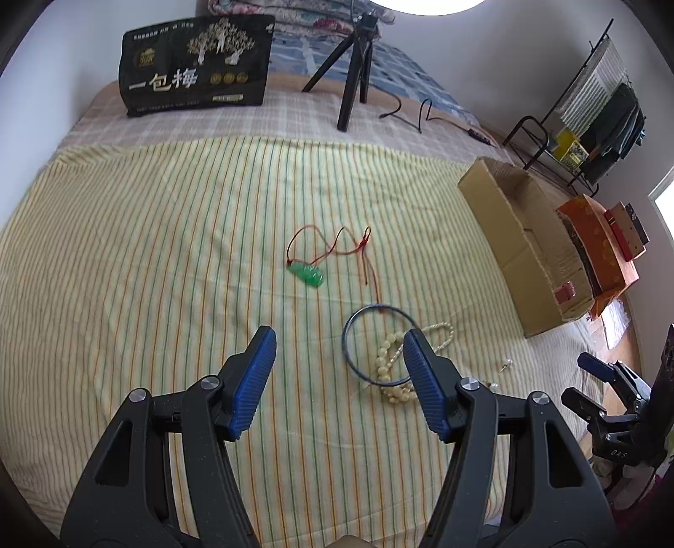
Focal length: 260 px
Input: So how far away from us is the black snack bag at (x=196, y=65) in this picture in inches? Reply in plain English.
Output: Around 9.6 inches.
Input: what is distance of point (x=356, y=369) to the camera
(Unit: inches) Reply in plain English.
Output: 7.3 inches from the camera.
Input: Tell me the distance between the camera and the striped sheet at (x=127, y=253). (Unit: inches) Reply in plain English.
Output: It's about 6.7 inches away.
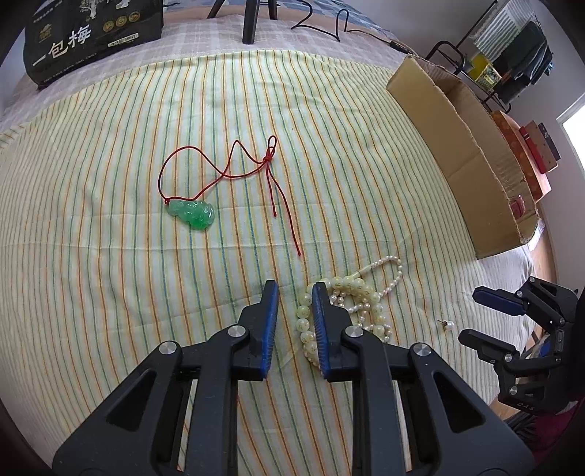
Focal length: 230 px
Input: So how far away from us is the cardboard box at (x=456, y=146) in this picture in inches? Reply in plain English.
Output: Around 6.9 inches.
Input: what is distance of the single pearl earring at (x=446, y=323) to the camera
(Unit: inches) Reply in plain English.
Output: 5.8 inches from the camera.
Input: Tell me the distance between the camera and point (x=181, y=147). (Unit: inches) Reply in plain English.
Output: It's about 5.3 inches away.
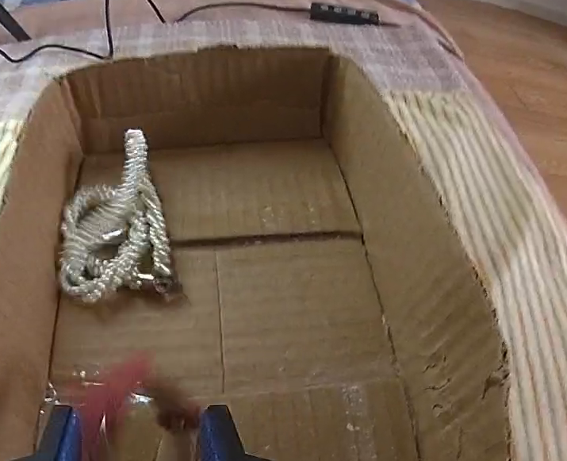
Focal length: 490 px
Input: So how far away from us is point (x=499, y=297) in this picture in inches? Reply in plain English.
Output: Around 9.5 inches.
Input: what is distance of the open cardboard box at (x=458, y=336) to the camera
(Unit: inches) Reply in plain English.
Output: 6.8 inches from the camera.
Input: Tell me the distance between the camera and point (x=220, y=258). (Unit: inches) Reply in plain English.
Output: It's about 9.3 inches away.
